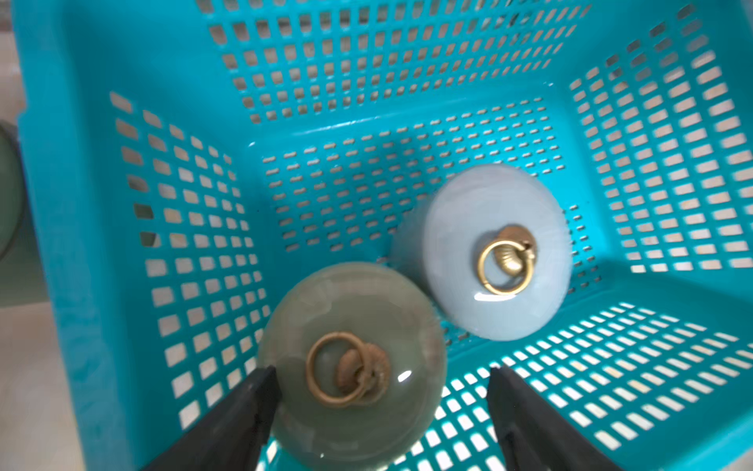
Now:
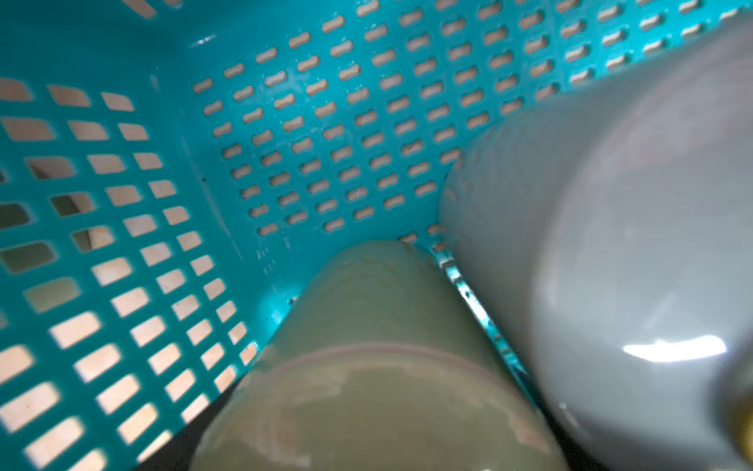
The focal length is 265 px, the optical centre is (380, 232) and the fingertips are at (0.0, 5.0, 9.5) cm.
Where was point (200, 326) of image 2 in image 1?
[236, 298]
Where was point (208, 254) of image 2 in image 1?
[255, 254]
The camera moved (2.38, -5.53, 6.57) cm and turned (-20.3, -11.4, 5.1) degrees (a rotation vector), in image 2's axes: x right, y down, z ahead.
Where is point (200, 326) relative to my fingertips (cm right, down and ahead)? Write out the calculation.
Match in image 1: (236, 298)
Lens distortion: small
With the camera's turn undone = (236, 298) rotated by (20.3, 11.4, -5.1) degrees = (303, 210)
Shift in y = 210 − 326 = -116 px
Pixels from centre = 210 − 232 = -22 px
Depth = (focal length × move down − pixels from centre × move ahead) / shift = (265 × (-5.53) − (-22) × 6.57) / (-116) = (-1465.45 − (-144.54)) / (-116) = -1320.91 / (-116) = 11.4 cm
Right of the camera ≈ -7.7 cm
Down from the camera ≈ 3.8 cm
From the fingertips = (right, down, depth) − fingertips = (-7.7, 3.8, 11.4) − (0.0, 5.0, 9.5) = (-7.7, -1.2, 1.9) cm
If I closed now, would that point be between the fingertips? no
